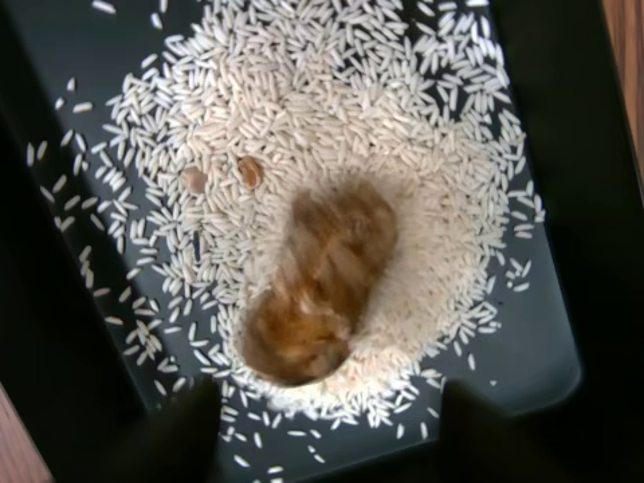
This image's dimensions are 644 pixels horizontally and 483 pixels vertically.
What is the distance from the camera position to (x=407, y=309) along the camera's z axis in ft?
0.52

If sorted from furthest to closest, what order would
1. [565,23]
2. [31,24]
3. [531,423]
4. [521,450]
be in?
[531,423], [31,24], [565,23], [521,450]

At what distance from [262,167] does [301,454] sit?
0.373 feet

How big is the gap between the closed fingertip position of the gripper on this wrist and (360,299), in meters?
0.06

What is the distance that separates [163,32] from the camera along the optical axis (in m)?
0.14

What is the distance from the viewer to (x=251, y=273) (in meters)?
0.16

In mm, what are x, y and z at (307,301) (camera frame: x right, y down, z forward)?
(-4, 19, 140)

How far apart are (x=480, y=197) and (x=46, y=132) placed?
0.15 m

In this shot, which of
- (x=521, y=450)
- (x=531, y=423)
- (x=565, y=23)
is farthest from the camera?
(x=531, y=423)

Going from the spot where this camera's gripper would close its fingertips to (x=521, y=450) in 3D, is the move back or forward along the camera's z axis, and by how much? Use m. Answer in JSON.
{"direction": "back", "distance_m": 0.033}

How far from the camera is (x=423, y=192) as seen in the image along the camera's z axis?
150 millimetres

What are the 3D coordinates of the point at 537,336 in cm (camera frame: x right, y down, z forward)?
(8.1, 3.5, 16.1)

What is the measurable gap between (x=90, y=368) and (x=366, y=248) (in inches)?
4.37

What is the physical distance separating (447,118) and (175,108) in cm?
9.2

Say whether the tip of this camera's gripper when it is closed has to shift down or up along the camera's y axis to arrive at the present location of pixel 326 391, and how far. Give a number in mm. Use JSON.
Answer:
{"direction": "down", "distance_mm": 24}

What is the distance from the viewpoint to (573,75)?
4.75 inches

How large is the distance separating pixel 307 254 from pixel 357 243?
0.02m

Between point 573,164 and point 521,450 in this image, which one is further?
point 573,164

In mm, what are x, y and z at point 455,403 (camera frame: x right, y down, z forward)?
(26, 32, 85)

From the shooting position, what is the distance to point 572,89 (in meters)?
0.12

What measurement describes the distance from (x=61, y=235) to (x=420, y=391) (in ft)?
0.48

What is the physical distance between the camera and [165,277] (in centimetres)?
16.0

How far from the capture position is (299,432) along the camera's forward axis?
0.564 ft

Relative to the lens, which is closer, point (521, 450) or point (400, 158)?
point (521, 450)

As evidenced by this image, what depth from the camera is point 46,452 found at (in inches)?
5.19

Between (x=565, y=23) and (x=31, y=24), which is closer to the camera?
(x=565, y=23)

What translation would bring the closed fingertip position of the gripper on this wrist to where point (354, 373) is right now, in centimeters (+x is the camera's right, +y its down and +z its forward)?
(1.1, 1.6, 7.1)
